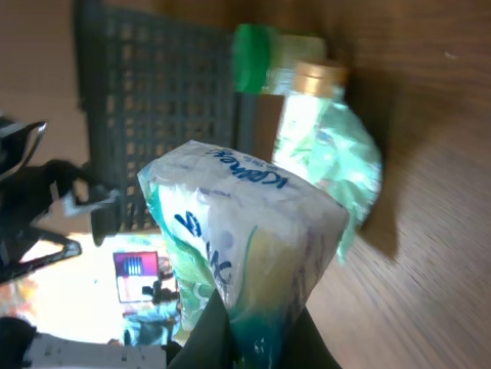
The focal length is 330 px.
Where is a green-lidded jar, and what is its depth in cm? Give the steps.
Location: (270, 49)
Opposite edges: (276, 93), (280, 31)
Span in the image = √((280 − 276)² + (93 − 31)²) = 62 px
Real span ≈ 5.8 cm
Depth = focal length × real span ÷ span in the image = 330 × 5.8 ÷ 62 = 30.9 cm
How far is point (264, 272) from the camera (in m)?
0.068
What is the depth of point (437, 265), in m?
0.202
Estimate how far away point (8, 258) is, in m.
0.286
